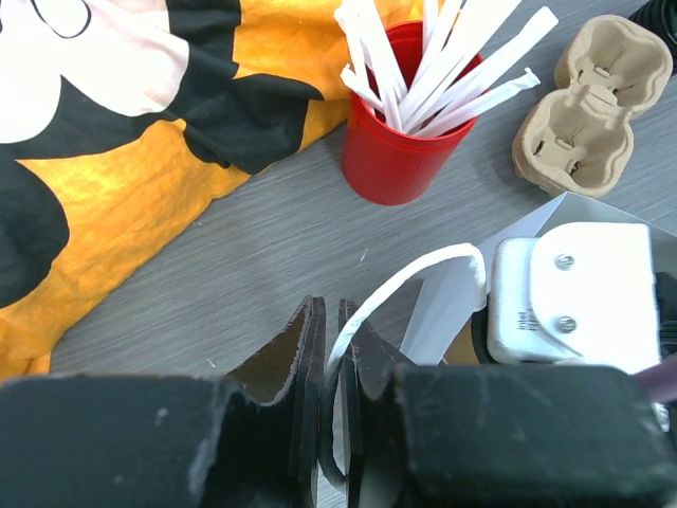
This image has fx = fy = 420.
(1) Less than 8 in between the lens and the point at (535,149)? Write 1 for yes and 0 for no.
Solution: 0
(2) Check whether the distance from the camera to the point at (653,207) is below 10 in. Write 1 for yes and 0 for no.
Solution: 0
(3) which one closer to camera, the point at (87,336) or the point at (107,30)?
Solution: point at (107,30)
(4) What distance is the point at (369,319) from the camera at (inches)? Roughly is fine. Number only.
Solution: 17
